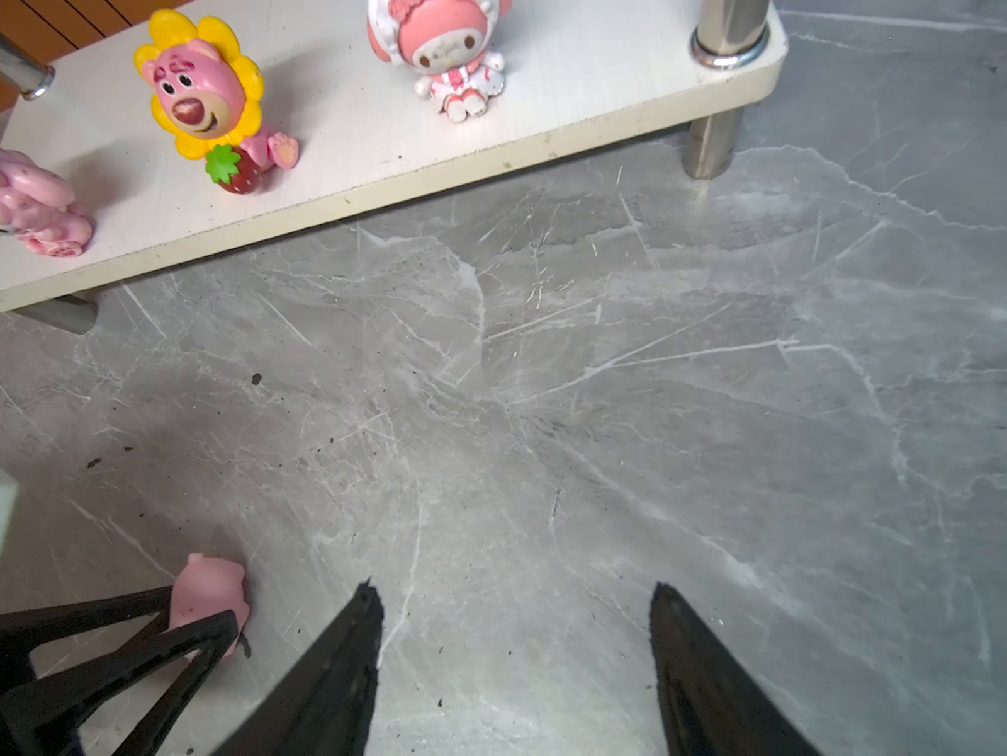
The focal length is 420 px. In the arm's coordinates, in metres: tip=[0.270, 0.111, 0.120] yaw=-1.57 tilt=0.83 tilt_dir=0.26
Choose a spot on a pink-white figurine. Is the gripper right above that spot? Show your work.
Pink-white figurine: pixel (435, 35)
Going straight down, the gripper lands at: (575, 562)
Offset right in the picture ≈ -0.031 m
Offset up in the picture ≈ 0.184 m
Picture right, in the arm's axes = (cos(yaw), sin(yaw)) = (cos(-1.57), sin(-1.57)) = (0.001, -1.000)
Picture up, in the arm's axes = (-sin(yaw), cos(yaw)) = (1.000, 0.001)
Move = offset right * picture right + offset up * picture up = -0.031 * (0.001, -1.000) + 0.184 * (1.000, 0.001) = (0.184, 0.031) m
Target = tip + move = (0.270, 0.111) + (0.184, 0.031) = (0.454, 0.142) m
Distance to move = sqrt(0.184^2 + 0.031^2) = 0.187 m
Lined up (within 0.02 m)? 0.187 >= 0.02, so no
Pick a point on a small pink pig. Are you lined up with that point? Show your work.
Small pink pig: pixel (208, 589)
Going straight down, the gripper lands at: (575, 562)
Offset right in the picture ≈ -0.183 m
Offset up in the picture ≈ -0.013 m
Picture right, in the arm's axes = (cos(yaw), sin(yaw)) = (cos(-1.57), sin(-1.57)) = (0.001, -1.000)
Picture up, in the arm's axes = (-sin(yaw), cos(yaw)) = (1.000, 0.001)
Move = offset right * picture right + offset up * picture up = -0.183 * (0.001, -1.000) + (-0.013) * (1.000, 0.001) = (-0.013, 0.183) m
Target = tip + move = (0.270, 0.111) + (-0.013, 0.183) = (0.257, 0.294) m
Distance to move = sqrt((-0.013)^2 + 0.183^2) = 0.183 m
Lined up (within 0.02 m)? 0.183 >= 0.02, so no
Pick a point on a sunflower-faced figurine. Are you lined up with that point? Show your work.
Sunflower-faced figurine: pixel (208, 82)
Going straight down, the gripper lands at: (575, 562)
Offset right in the picture ≈ -0.137 m
Offset up in the picture ≈ 0.188 m
Picture right, in the arm's axes = (cos(yaw), sin(yaw)) = (cos(-1.57), sin(-1.57)) = (0.001, -1.000)
Picture up, in the arm's axes = (-sin(yaw), cos(yaw)) = (1.000, 0.001)
Move = offset right * picture right + offset up * picture up = -0.137 * (0.001, -1.000) + 0.188 * (1.000, 0.001) = (0.188, 0.137) m
Target = tip + move = (0.270, 0.111) + (0.188, 0.137) = (0.458, 0.248) m
Distance to move = sqrt(0.188^2 + 0.137^2) = 0.233 m
Lined up (within 0.02 m)? 0.233 >= 0.02, so no
